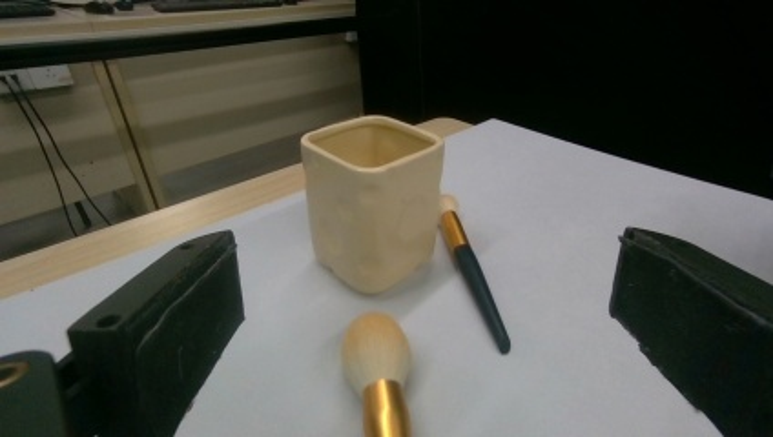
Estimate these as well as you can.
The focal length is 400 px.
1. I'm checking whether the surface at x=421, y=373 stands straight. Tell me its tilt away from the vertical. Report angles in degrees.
90
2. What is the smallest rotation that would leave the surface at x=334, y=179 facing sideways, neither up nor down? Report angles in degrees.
1
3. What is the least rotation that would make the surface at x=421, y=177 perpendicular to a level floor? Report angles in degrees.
1
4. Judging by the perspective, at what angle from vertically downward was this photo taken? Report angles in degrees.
57
